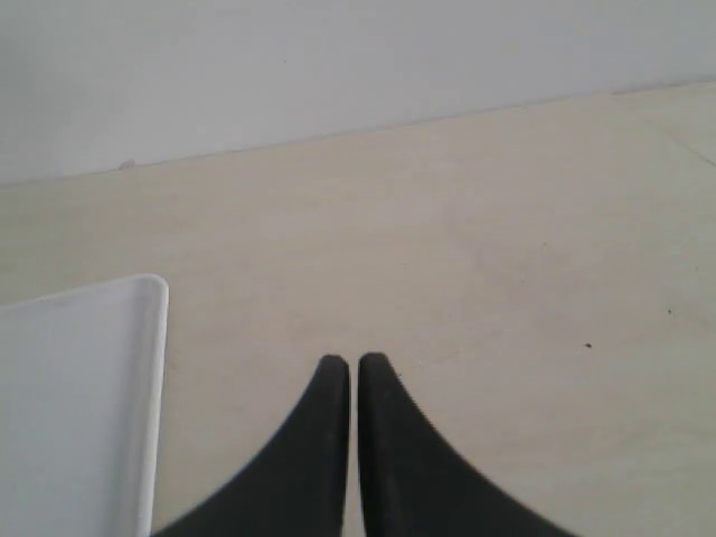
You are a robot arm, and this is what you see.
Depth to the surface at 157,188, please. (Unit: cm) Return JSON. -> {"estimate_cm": 63.6}
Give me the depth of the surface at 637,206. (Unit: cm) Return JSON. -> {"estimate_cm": 48.4}
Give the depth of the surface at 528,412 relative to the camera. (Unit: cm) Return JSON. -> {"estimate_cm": 32.0}
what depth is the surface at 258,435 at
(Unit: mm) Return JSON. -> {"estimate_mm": 330}
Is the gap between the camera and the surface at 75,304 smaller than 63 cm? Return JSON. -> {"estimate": true}
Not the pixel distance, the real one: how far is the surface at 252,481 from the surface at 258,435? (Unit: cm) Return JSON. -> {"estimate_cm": 27.7}
